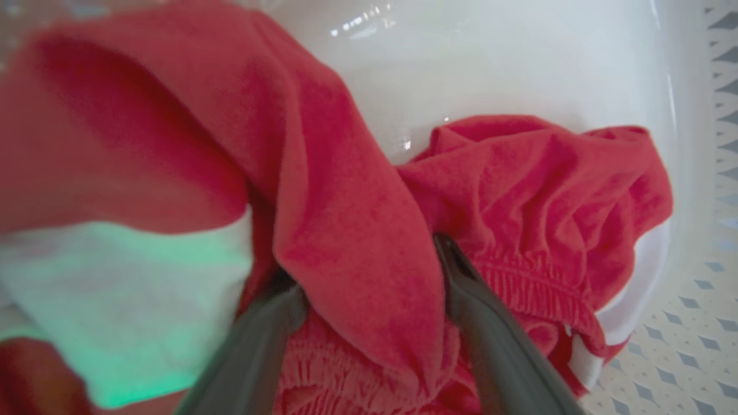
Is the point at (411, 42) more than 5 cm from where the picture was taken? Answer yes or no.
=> Yes.
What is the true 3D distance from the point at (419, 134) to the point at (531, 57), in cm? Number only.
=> 5.9
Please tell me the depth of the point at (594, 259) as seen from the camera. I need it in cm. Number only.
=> 12.7
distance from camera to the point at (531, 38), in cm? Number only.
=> 11.5
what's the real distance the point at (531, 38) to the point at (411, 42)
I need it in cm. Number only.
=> 5.3
